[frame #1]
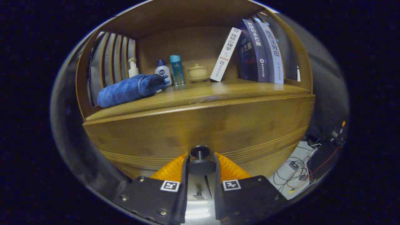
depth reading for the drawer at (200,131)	12.4 cm
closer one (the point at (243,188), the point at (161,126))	the point at (243,188)
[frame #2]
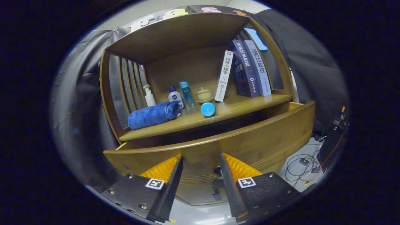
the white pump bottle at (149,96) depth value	44.1 cm
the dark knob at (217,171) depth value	14.5 cm
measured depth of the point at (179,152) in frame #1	13.5 cm
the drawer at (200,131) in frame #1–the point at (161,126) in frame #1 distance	4.9 cm
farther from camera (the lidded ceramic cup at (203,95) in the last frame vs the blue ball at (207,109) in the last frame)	the lidded ceramic cup
